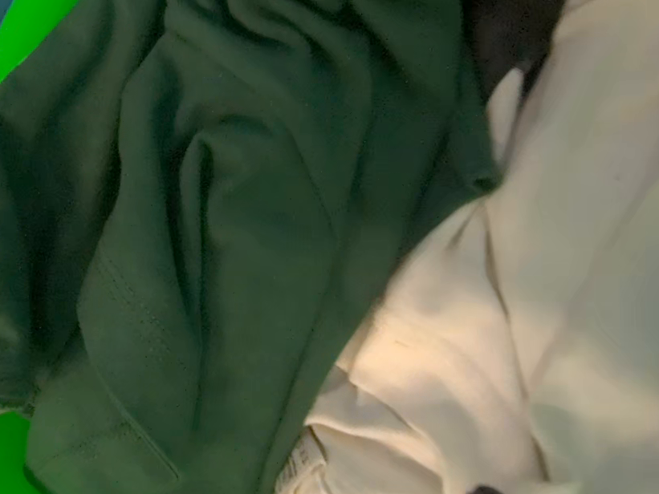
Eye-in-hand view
1. the camera and the surface at [164, 230] more than 10cm apart? Yes or no?
yes
2. The surface at [636, 382] is less than 40cm from camera, true? Yes or no?
yes
3. More than 30cm between the camera and the surface at [590, 329]? Yes or no?
no
4. Depth reading at the surface at [396, 399]? [cm]
18.6
5. If I'm looking through this camera, how far away is the surface at [226, 191]? [cm]
16.6
